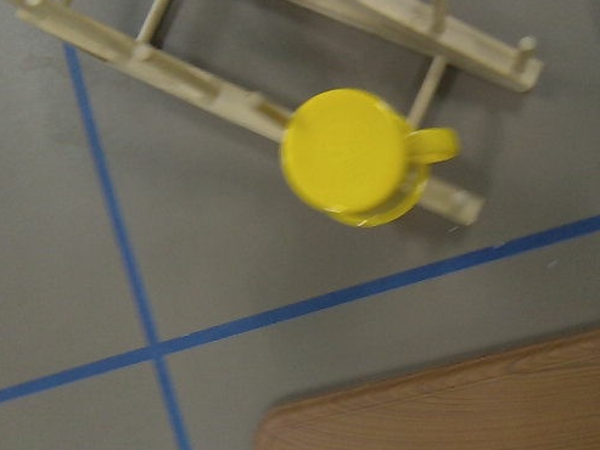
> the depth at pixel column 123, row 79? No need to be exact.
roughly 0.44 m
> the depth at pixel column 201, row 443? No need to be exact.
roughly 0.42 m
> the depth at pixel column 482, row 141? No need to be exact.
roughly 0.38 m
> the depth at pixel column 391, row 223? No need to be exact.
roughly 0.39 m
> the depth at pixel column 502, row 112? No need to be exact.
roughly 0.37 m
